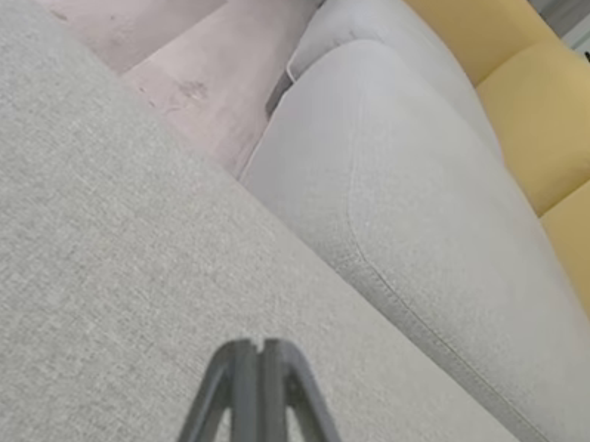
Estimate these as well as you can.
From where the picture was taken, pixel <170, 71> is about 1.5 m away.
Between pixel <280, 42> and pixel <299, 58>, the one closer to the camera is pixel <299, 58>.
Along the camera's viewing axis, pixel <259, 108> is 1.8 m out.
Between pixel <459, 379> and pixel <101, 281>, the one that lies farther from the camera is pixel <459, 379>.
